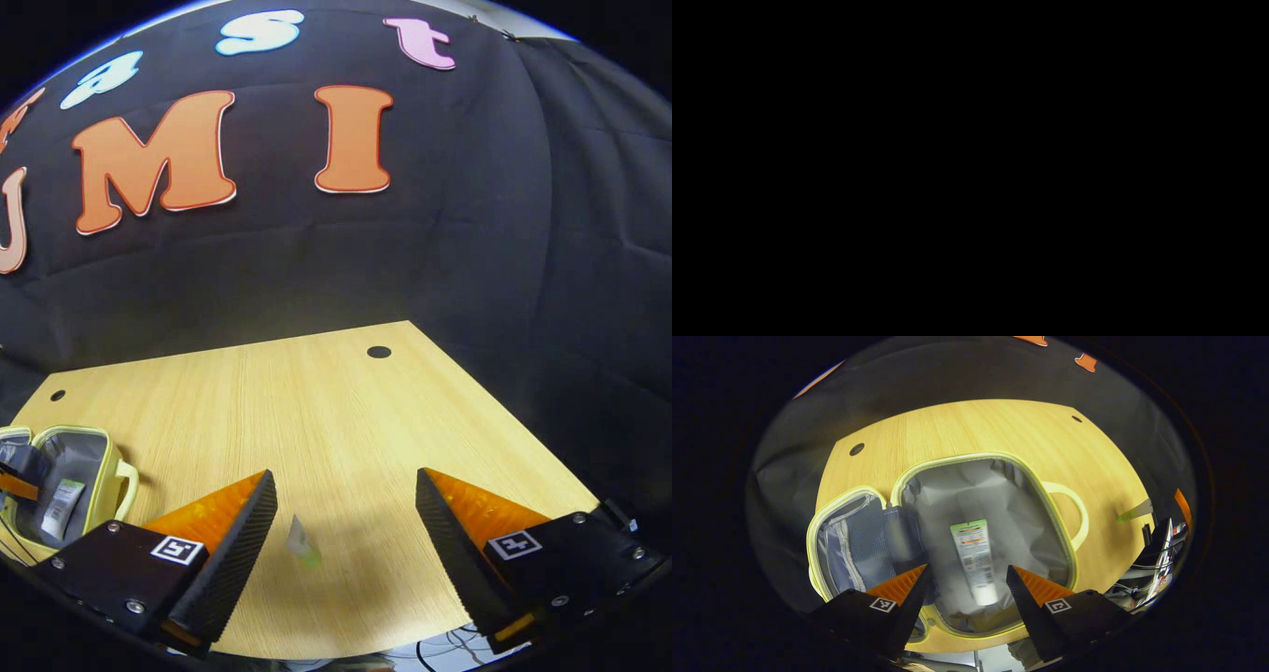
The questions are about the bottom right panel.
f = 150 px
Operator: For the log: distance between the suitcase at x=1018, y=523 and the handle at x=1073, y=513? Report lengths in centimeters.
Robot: 14.9 cm.
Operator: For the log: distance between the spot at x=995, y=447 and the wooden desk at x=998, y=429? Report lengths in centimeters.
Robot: 8.4 cm.
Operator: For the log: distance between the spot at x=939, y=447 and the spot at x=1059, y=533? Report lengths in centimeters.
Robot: 33.7 cm.
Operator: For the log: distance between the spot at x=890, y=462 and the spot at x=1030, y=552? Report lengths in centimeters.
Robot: 38.5 cm.
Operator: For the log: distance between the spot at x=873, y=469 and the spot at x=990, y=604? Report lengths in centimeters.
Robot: 42.5 cm.
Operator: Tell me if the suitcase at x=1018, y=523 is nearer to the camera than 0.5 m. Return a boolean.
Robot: True
